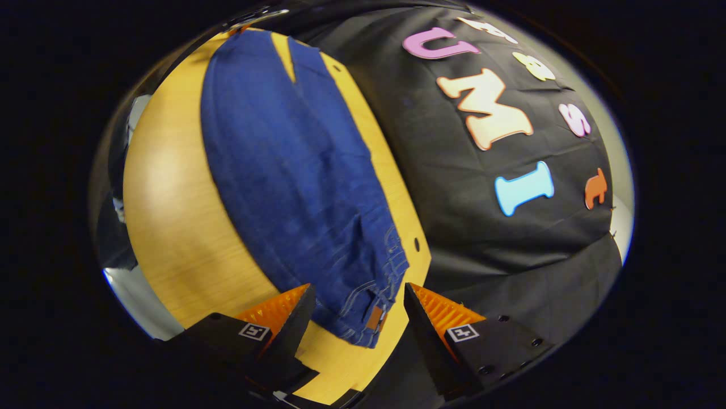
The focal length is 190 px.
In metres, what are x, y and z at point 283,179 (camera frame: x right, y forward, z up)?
(-0.091, 0.190, 0.039)

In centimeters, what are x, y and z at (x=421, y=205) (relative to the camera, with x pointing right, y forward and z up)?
(23.7, 72.4, 1.8)

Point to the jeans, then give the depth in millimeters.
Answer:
(295, 170), 209 millimeters

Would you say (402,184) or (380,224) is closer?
(380,224)

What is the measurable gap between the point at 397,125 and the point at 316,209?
60.2 centimetres

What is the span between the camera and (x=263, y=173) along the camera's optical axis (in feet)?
0.546

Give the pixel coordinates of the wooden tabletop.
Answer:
[170, 227]

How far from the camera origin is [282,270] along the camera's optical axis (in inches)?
5.96

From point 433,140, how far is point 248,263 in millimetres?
691

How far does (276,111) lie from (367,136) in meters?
0.367

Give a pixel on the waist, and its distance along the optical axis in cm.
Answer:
(368, 307), 21.8 cm

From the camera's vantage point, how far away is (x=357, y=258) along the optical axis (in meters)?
0.228

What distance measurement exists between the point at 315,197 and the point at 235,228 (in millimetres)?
112

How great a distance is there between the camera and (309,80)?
0.302 m

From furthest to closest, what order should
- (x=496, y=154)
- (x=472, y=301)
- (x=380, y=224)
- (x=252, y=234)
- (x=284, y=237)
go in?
(x=472, y=301) > (x=496, y=154) > (x=380, y=224) > (x=284, y=237) > (x=252, y=234)

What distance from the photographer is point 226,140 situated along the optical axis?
0.425 feet

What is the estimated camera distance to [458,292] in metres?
0.758

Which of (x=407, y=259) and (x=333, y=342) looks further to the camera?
(x=407, y=259)

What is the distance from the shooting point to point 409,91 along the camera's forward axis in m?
0.568

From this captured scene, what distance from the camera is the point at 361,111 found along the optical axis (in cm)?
56.9
